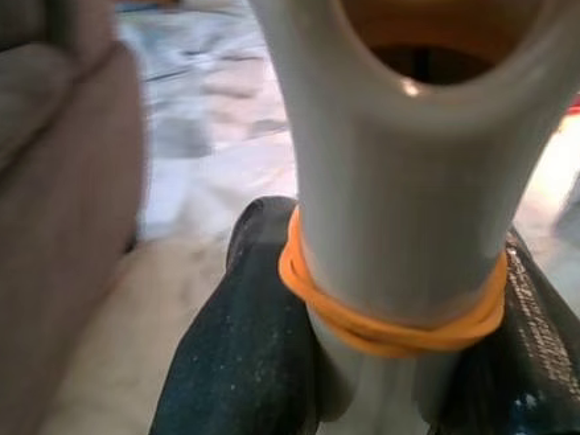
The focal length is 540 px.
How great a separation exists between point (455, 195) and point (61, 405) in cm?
100.5

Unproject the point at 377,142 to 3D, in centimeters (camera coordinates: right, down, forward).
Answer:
(1.0, -0.9, 6.3)

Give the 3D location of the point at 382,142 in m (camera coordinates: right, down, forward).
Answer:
(0.011, -0.009, 0.062)

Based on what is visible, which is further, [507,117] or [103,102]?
[103,102]

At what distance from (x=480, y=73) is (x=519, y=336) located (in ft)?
0.113

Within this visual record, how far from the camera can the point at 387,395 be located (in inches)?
2.74

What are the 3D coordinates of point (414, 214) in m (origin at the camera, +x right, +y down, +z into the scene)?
(0.016, 0.000, 0.069)

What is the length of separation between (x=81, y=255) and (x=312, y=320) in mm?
835

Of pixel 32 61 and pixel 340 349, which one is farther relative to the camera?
pixel 32 61

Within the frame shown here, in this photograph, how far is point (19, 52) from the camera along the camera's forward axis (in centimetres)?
81.3

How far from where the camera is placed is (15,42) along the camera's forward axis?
817mm

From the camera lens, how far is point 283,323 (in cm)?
6.7

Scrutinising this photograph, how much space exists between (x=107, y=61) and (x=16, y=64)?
0.492ft

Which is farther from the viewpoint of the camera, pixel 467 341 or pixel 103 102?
pixel 103 102

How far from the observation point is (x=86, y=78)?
85.9 cm

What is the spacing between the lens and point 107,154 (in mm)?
893

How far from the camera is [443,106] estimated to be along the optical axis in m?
0.060

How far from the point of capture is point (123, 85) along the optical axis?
949 mm

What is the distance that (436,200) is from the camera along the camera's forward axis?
6.7 centimetres

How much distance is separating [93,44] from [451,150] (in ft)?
3.052
